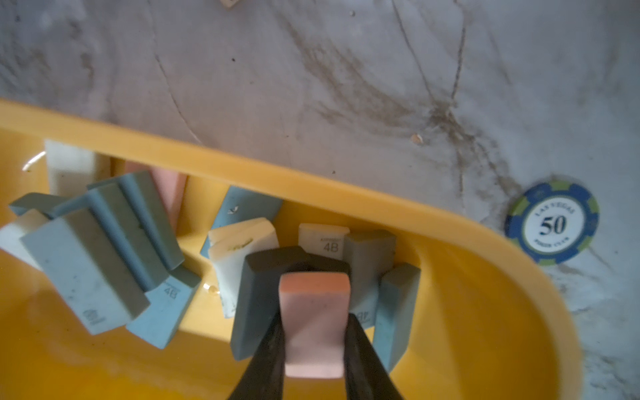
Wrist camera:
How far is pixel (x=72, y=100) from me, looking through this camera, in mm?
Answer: 113 millimeters
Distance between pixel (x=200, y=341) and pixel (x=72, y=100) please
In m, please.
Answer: 0.139 meters
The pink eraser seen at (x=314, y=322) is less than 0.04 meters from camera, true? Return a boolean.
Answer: false
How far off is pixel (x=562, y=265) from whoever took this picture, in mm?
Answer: 115 millimeters
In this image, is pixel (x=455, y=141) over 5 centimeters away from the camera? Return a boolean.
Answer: true
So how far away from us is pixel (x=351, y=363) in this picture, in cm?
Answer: 7.7 centimeters
